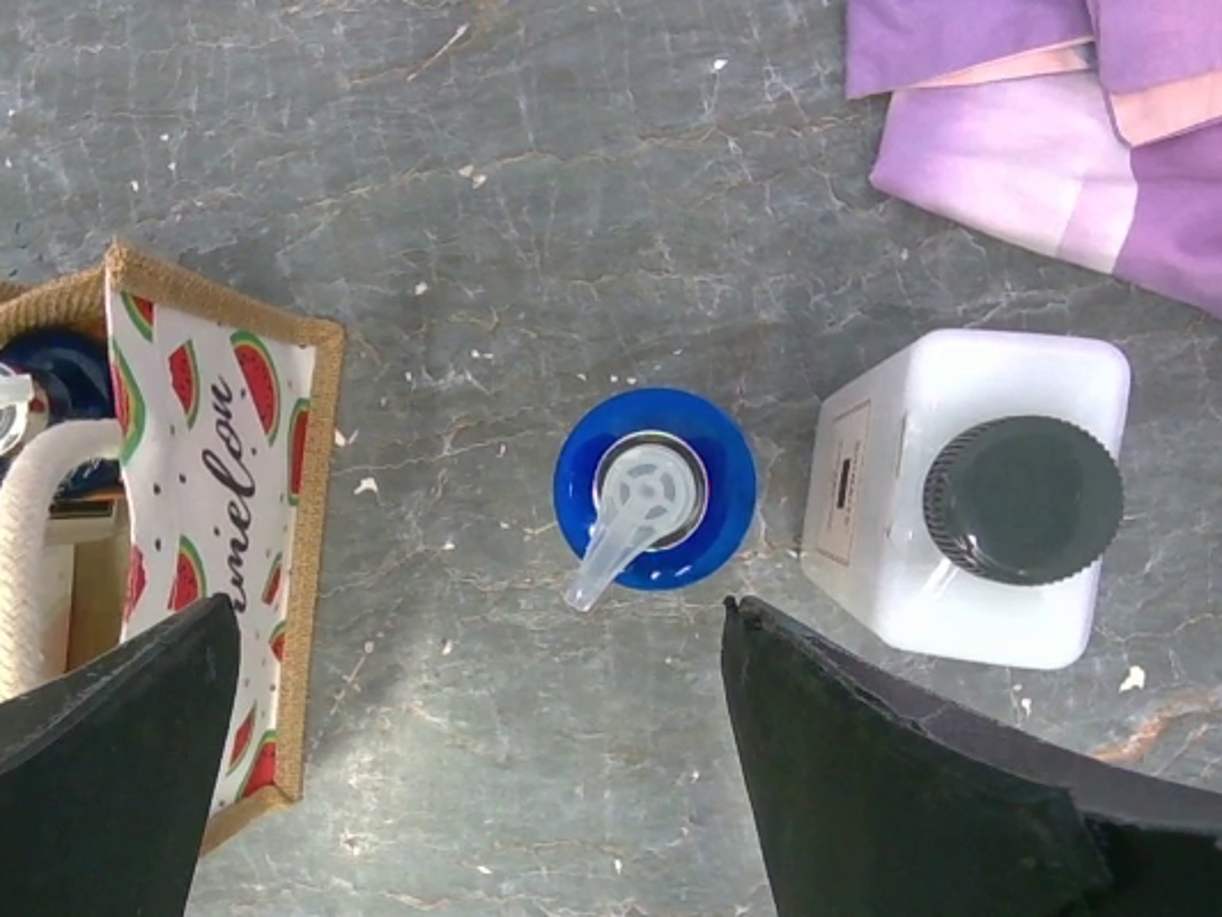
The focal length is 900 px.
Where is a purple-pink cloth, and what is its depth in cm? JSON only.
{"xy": [1039, 88], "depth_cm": 32.2}
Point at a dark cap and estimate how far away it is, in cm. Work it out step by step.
Pixel: (984, 513)
Edge pixels: (1023, 417), (1023, 584)
Apparent size = 584 - 417 = 167 px
Physical size ≈ 3.4 cm
Distance = focal length * physical size / apparent size = 900 * 3.4 / 167 = 18.3 cm
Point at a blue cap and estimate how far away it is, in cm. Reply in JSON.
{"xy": [653, 488], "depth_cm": 20.0}
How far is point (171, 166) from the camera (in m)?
0.418
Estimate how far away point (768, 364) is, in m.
0.363
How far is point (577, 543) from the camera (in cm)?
24.9
